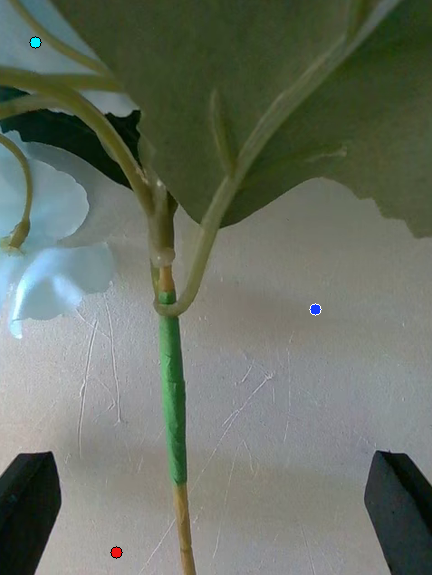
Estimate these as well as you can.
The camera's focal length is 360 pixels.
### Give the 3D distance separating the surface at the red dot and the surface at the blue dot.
Approx. 10.5cm

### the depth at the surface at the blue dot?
Approx. 10.4cm

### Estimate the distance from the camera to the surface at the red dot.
Approx. 11.8cm

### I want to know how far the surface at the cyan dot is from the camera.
Approx. 8.9cm

